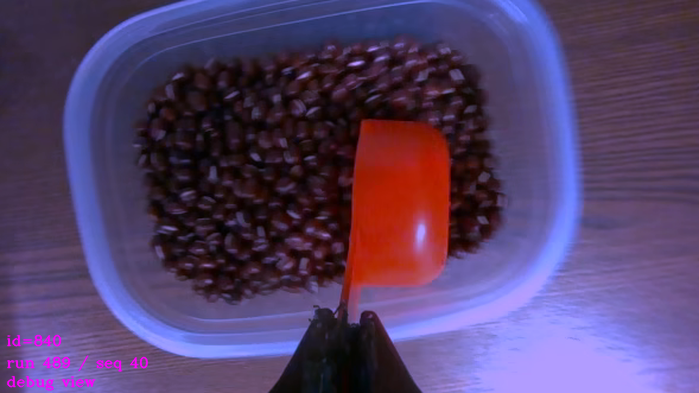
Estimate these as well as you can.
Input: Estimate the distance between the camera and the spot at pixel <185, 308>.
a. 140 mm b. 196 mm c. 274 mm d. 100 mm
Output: a
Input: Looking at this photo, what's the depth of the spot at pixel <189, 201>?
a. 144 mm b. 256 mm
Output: a
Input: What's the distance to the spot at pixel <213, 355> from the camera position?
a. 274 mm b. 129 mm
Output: b
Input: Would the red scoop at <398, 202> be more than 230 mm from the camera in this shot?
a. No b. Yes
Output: a
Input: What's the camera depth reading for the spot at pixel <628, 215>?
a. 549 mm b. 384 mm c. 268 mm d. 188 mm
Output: d
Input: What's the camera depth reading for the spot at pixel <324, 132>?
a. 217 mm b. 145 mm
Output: b
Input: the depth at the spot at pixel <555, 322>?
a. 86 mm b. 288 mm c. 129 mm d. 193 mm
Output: d
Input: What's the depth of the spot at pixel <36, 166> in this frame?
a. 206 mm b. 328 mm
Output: a
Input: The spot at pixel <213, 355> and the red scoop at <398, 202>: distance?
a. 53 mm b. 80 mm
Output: b
